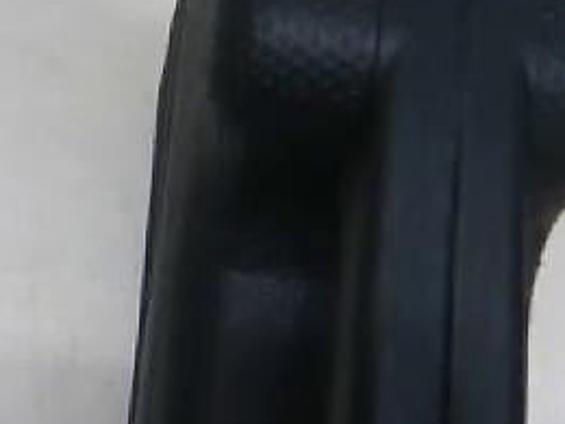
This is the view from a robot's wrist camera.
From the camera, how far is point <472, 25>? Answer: 11.9 cm
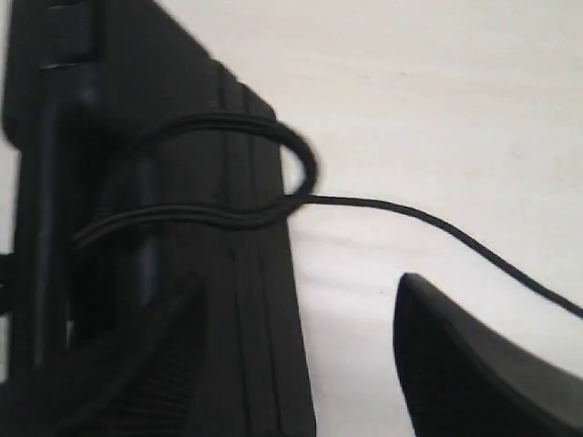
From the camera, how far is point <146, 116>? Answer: 18.7 cm
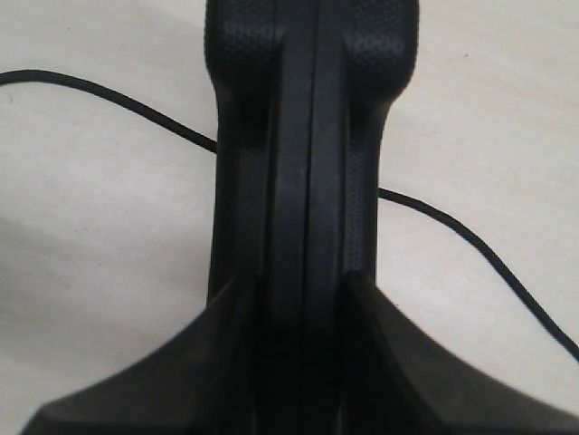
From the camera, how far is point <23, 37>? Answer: 31.6 cm
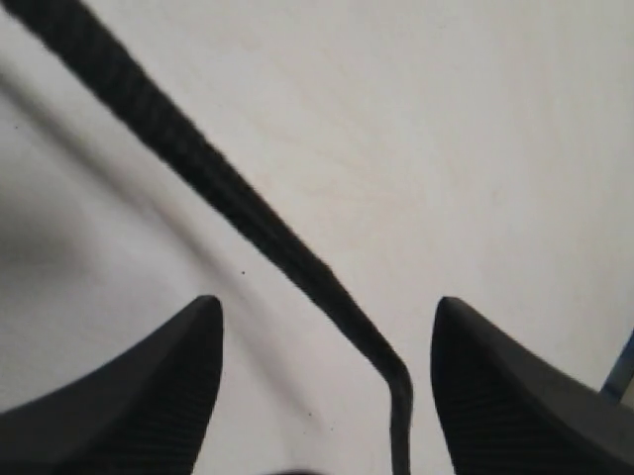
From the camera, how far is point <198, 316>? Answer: 10.2 cm
